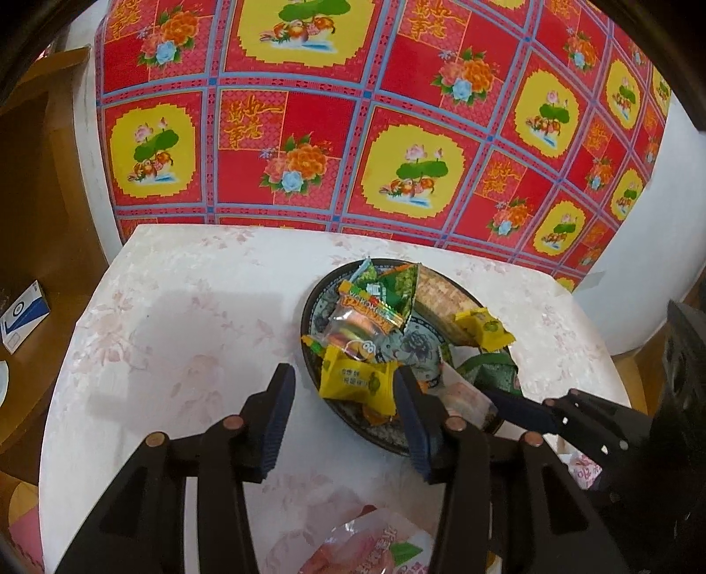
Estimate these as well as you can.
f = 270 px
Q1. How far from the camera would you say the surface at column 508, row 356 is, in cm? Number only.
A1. 16.6

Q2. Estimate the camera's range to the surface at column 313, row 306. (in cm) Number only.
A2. 19.2

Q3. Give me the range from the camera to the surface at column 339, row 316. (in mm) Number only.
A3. 172

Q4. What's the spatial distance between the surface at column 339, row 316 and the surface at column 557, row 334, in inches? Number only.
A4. 11.5

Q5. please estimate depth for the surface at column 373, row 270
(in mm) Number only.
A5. 210

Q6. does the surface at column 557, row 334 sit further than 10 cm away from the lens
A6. yes

